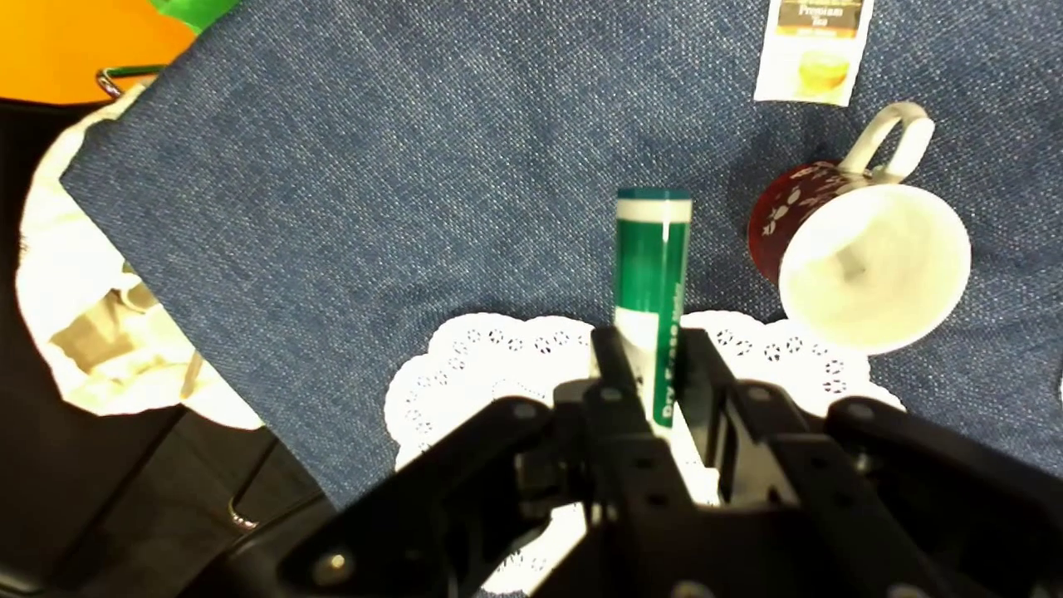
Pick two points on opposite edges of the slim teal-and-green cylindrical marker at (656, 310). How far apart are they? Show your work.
Real span ≈ 1.7 cm
Endpoints: (614, 309), (682, 312)
Span in the image = √((682 - 614)² + (312 - 309)²) = 68 px
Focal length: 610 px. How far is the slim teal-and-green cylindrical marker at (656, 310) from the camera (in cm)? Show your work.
Depth = focal length × real span / span in the image = 610 × 1.7 / 68 = 15.2 cm
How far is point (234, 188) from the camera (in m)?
0.43
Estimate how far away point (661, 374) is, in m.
0.16
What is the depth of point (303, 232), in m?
0.44
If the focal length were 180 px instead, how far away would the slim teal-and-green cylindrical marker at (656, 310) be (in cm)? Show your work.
Depth = focal length × real span / span in the image = 180 × 1.7 / 68 = 4.5 cm
